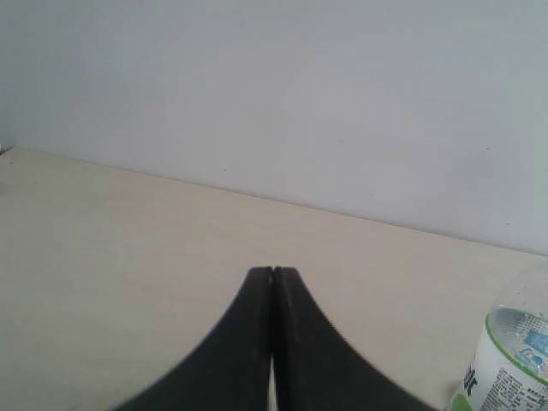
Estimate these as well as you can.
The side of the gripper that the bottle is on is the right.
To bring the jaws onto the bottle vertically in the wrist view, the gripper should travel 12 cm down.
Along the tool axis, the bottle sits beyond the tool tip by 10 cm.
